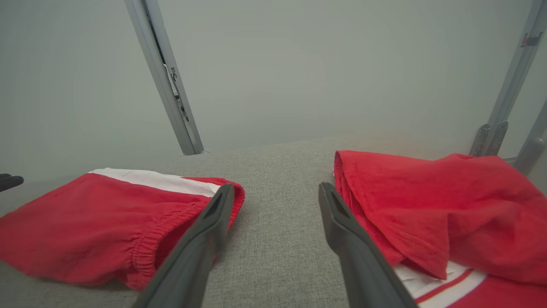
Of the garment at [98, 223] and pixel [411, 51], the shallower in depth is the garment at [98, 223].
Of pixel [65, 98] and pixel [407, 246], the shallower in depth is pixel [407, 246].
The z-distance from the camera to pixel [187, 25] is 53 centimetres.
In this image, the depth of pixel [52, 95] is roughly 59 centimetres.
Measured from the camera, pixel [170, 89] is 61 centimetres away.
